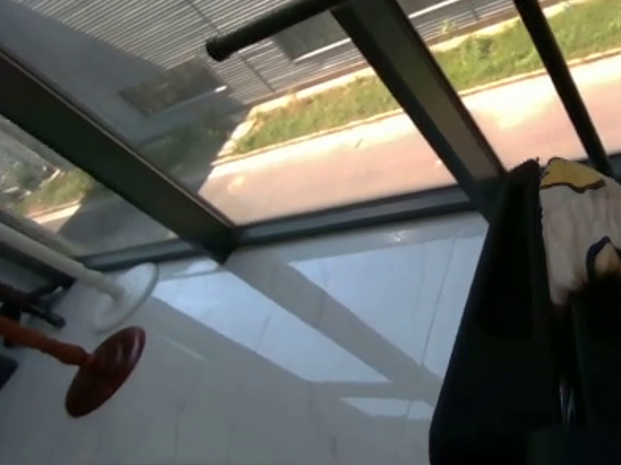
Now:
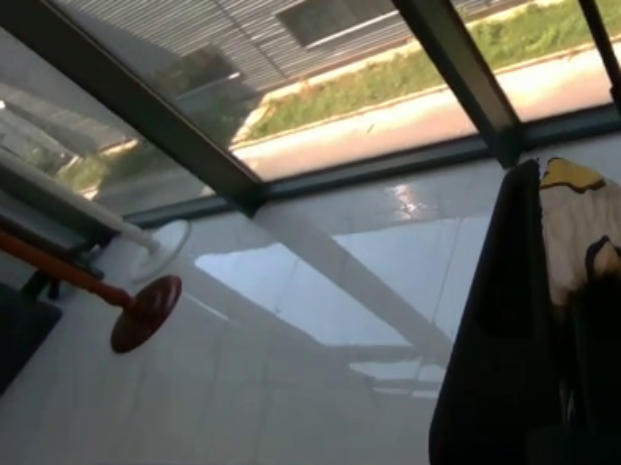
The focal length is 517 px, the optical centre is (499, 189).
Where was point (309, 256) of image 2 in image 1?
[282, 308]
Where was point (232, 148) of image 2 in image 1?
[202, 190]
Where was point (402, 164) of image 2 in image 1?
[382, 214]
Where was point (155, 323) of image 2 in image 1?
[116, 381]
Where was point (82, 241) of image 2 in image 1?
[43, 284]
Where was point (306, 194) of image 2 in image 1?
[280, 237]
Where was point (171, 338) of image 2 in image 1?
[135, 394]
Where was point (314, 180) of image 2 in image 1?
[288, 223]
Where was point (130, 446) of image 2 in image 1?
out of view
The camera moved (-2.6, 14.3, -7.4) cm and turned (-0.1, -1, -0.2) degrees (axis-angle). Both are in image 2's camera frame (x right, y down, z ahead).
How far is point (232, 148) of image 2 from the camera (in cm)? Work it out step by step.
In image 1: (202, 190)
Lens distortion: small
Corrected for the turn = (202, 190) rotated by (0.1, 1, 0.2) degrees = (214, 188)
Shift in y = 188 - 148 = 40 px
Pixels from centre = 188 - 189 = -1 px
Depth = (focal length * move down - pixels from centre * move ahead) / shift = (517 * 14.3 - (-1) * (-7.4)) / 40 = (7393.1 - 7.4) / 40 = 7385.7 / 40 = 184.6 cm
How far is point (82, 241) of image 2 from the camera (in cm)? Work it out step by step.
In image 1: (43, 284)
Lens distortion: too large to triangulate
Estimated depth ≈ 218.7 cm
